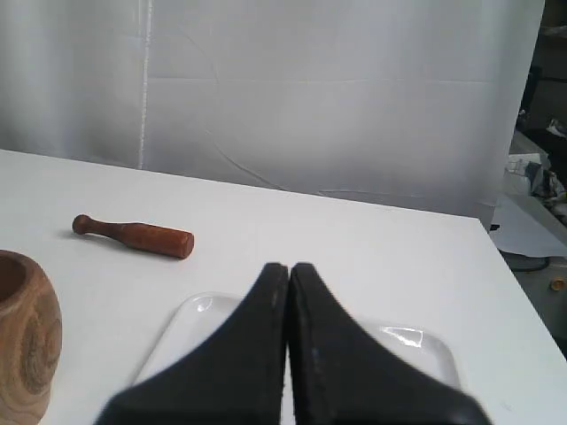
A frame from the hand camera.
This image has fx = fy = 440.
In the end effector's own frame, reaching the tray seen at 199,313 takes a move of 0.080 m left, 0.186 m down and 0.263 m forward.
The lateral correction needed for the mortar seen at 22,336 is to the left.
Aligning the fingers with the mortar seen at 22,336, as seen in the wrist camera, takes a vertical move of 0.093 m down.
